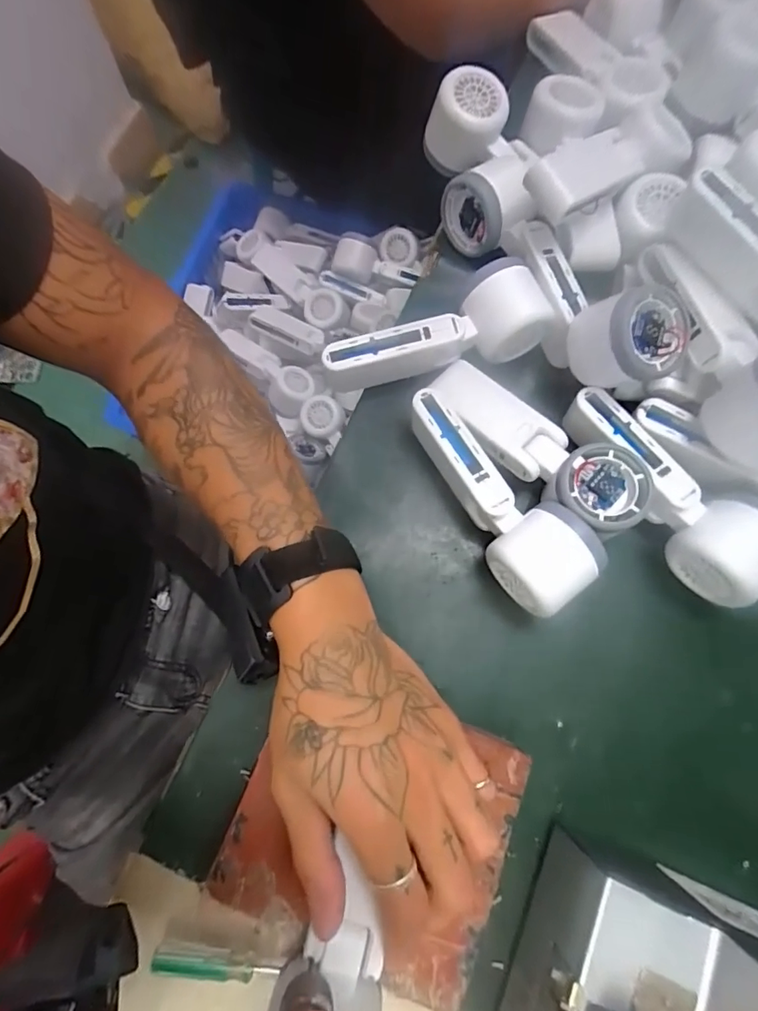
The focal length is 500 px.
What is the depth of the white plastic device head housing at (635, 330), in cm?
33.0
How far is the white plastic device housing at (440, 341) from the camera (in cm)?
35.8
